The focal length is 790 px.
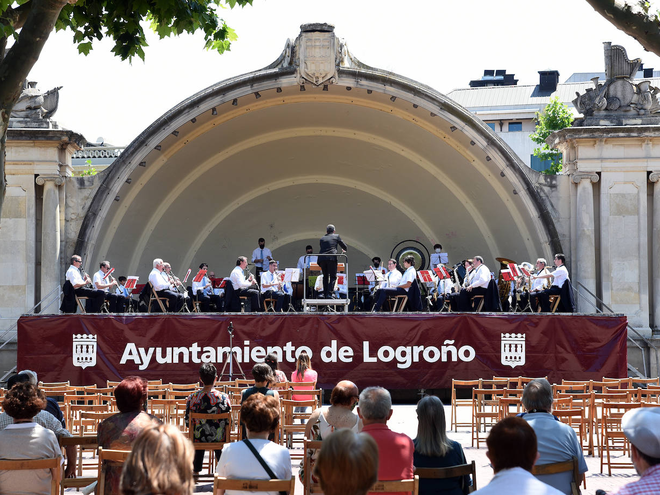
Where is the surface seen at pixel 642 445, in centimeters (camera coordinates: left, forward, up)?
(-132, 334, -84)

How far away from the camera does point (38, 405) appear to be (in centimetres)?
521

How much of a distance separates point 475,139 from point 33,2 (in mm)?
13177

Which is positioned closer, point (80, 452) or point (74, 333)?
point (80, 452)

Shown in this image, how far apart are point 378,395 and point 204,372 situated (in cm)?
303

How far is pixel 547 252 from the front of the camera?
18.0 metres

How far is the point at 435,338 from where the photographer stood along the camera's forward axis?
13726mm

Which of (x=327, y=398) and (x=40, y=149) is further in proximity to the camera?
(x=40, y=149)

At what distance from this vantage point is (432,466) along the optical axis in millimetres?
4987

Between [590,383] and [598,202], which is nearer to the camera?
[590,383]

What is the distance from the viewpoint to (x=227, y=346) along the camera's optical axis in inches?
541

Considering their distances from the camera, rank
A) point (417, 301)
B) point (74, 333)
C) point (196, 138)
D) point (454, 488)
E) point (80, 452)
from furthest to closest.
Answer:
point (196, 138) > point (417, 301) > point (74, 333) > point (80, 452) > point (454, 488)

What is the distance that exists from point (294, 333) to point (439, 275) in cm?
475

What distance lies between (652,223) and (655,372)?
3318mm

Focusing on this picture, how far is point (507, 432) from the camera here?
372 centimetres

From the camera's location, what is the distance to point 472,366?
13.7m

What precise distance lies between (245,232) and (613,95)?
42.0 ft

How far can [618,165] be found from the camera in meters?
17.4

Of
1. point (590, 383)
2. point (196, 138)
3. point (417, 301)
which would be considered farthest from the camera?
point (196, 138)

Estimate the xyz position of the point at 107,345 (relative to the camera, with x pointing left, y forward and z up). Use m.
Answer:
(3.88, 13.67, -1.71)

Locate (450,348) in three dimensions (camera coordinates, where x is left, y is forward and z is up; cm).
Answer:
(-209, 1371, -175)

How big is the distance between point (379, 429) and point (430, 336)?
897cm

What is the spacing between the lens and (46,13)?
676 centimetres
